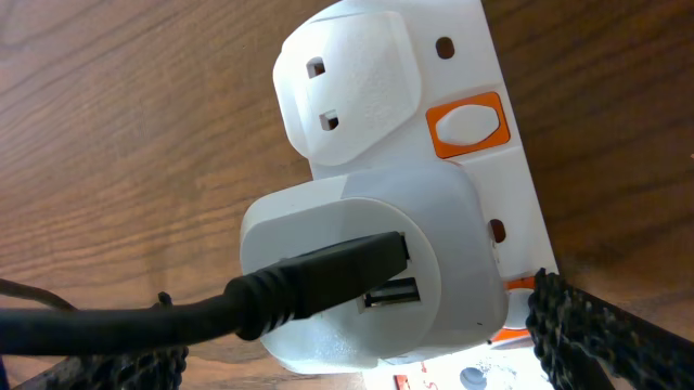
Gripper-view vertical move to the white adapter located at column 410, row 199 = Up.
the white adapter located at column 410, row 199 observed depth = 8 centimetres.
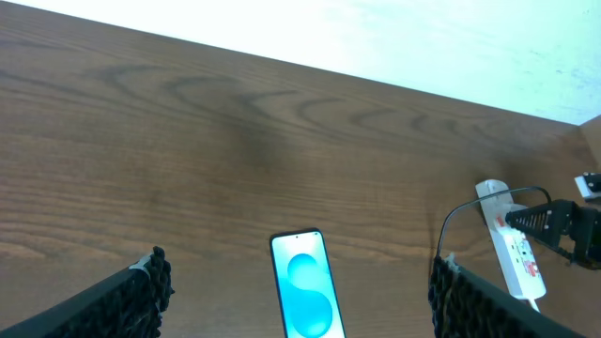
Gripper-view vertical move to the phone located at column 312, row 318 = Down.
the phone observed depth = 38 centimetres.
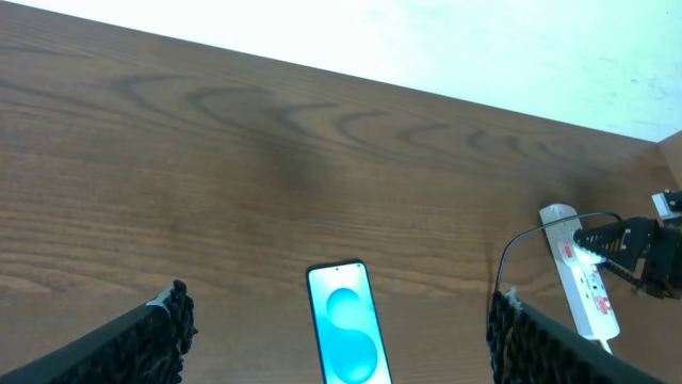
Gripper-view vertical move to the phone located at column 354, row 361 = Down.
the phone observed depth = 38 centimetres.
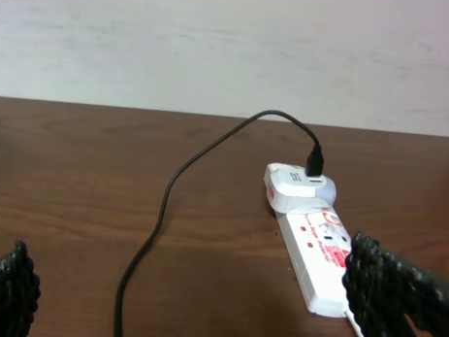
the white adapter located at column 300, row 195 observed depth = 32 centimetres.
